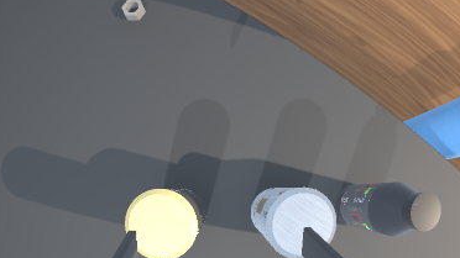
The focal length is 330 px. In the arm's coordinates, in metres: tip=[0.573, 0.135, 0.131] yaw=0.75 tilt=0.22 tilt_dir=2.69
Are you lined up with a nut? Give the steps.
Nut: pixel (136, 12)
Where the gripper would land: (222, 209)
Offset right in the image: about -0.104 m
Offset up in the image: about 0.236 m
Image right, in the arm's axes = (cos(yaw), sin(yaw)) = (cos(0.75), sin(0.75)) = (0.732, 0.682)
Image up, in the arm's axes = (-sin(yaw), cos(yaw)) = (-0.682, 0.732)
Move = offset right * image right + offset up * image up = -0.104 * (0.732, 0.682) + 0.236 * (-0.682, 0.732) = (-0.237, 0.102) m
New position = tip + move = (0.573, 0.135) + (-0.237, 0.102) = (0.336, 0.237) m
Distance to move = sqrt((-0.237)^2 + 0.102^2) = 0.258 m
Lined up (within 0.02 m)? 0.258 >= 0.02, so no
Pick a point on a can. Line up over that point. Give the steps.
Can: pixel (166, 221)
Where the gripper would land: (222, 209)
Offset right in the image: about -0.039 m
Offset up in the image: about -0.001 m
Image right, in the arm's axes = (cos(yaw), sin(yaw)) = (cos(0.75), sin(0.75)) = (0.732, 0.682)
Image up, in the arm's axes = (-sin(yaw), cos(yaw)) = (-0.682, 0.732)
Move = offset right * image right + offset up * image up = -0.039 * (0.732, 0.682) + (-0.001) * (-0.682, 0.732) = (-0.028, -0.027) m
New position = tip + move = (0.573, 0.135) + (-0.028, -0.027) = (0.545, 0.108) m
Distance to move = sqrt((-0.028)^2 + (-0.027)^2) = 0.039 m
Lined up to begin with (within 0.02 m)? 0.039 >= 0.02, so no
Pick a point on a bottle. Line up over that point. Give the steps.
Bottle: pixel (388, 208)
Where the gripper would land: (222, 209)
Offset right in the image: about 0.135 m
Offset up in the image: about 0.001 m
Image right, in the arm's axes = (cos(yaw), sin(yaw)) = (cos(0.75), sin(0.75)) = (0.732, 0.682)
Image up, in the arm's axes = (-sin(yaw), cos(yaw)) = (-0.682, 0.732)
Move = offset right * image right + offset up * image up = 0.135 * (0.732, 0.682) + 0.001 * (-0.682, 0.732) = (0.098, 0.093) m
New position = tip + move = (0.573, 0.135) + (0.098, 0.093) = (0.671, 0.228) m
Distance to move = sqrt(0.098^2 + 0.093^2) = 0.135 m
Lined up to begin with (within 0.02 m)? 0.135 >= 0.02, so no
